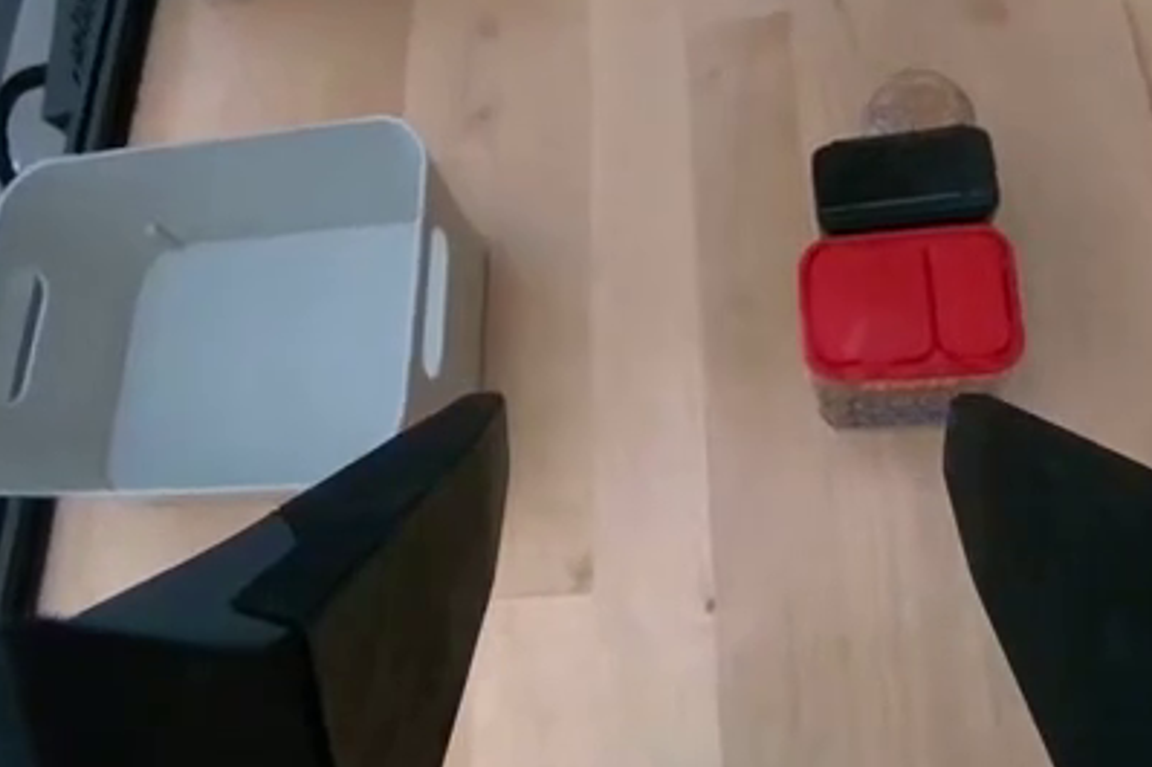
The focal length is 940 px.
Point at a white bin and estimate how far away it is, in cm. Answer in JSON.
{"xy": [233, 287], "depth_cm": 43.8}
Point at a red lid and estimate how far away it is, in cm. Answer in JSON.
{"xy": [907, 290], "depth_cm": 28.7}
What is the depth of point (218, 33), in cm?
50.1
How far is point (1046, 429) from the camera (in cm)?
9.2
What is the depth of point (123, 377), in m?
0.432
